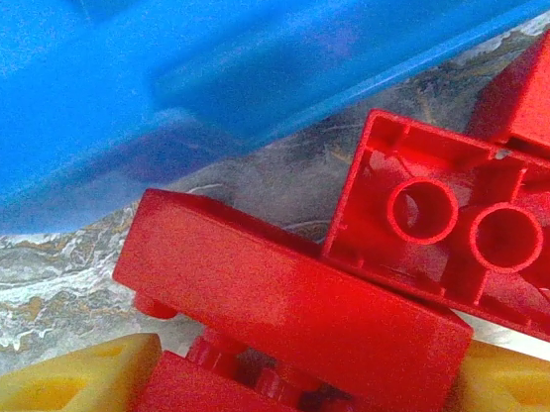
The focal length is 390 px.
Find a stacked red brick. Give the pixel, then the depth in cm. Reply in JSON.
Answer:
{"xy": [290, 308], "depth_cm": 6.9}

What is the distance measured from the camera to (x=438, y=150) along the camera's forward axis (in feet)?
0.272

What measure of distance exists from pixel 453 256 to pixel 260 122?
53 millimetres

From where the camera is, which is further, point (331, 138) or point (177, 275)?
point (331, 138)

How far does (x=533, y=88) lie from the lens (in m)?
0.063

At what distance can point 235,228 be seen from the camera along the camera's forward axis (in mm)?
72

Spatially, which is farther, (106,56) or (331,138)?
(331,138)

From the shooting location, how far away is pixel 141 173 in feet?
0.221

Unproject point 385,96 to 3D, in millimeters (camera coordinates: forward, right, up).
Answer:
(97, 28, 27)

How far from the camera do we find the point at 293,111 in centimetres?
7.3

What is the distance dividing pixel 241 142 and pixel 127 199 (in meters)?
0.027

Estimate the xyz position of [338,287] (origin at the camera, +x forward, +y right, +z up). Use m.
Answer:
(0.068, 0.011, -0.014)

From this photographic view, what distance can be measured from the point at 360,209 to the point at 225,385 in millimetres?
48

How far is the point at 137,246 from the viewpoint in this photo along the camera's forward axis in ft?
0.243

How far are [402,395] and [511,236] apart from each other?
3.8 centimetres

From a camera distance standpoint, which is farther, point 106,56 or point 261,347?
point 261,347

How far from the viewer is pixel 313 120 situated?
78 mm

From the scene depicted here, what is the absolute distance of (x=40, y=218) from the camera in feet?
0.213
